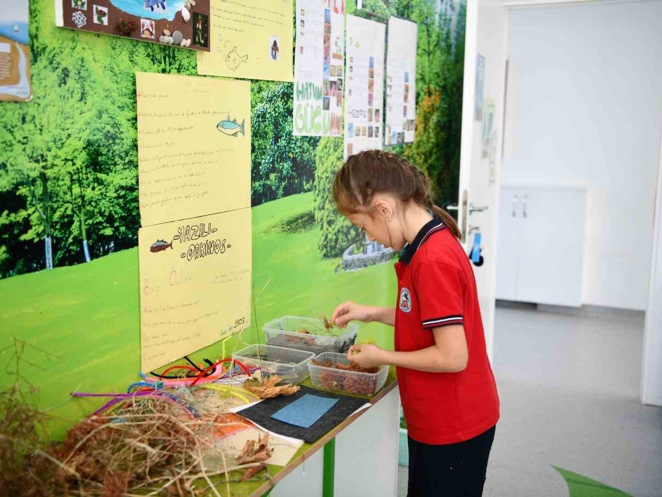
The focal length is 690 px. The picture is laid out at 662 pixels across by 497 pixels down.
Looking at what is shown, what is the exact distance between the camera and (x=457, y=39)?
3785 millimetres

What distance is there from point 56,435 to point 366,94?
1.83m

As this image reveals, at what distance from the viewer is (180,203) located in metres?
1.82

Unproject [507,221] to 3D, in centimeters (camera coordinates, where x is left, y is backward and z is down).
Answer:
(-149, -583, -23)

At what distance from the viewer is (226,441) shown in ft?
5.02

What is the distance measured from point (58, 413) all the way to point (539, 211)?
4.82 meters

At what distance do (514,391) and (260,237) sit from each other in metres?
2.42

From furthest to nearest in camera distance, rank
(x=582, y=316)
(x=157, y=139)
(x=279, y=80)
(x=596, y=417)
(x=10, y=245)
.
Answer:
(x=582, y=316), (x=596, y=417), (x=279, y=80), (x=157, y=139), (x=10, y=245)

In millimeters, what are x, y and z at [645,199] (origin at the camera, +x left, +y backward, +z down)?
(-2508, -5477, -392)

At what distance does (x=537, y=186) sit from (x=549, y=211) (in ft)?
0.75

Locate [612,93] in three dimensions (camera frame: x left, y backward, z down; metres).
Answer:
(-2.27, -5.53, -1.25)

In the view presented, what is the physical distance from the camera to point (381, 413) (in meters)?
2.14

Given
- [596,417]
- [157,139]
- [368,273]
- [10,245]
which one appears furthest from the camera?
[596,417]

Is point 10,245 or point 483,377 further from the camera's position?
point 483,377

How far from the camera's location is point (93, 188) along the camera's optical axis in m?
1.57

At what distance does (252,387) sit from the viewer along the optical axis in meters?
1.82

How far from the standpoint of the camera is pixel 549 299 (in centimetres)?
580

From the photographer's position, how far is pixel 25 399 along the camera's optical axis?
4.70 ft

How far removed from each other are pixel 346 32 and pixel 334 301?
1.04 metres

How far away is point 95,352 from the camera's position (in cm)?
162

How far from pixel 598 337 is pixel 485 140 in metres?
2.25

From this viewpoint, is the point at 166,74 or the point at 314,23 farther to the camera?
the point at 314,23

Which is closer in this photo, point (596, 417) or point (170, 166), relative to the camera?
point (170, 166)
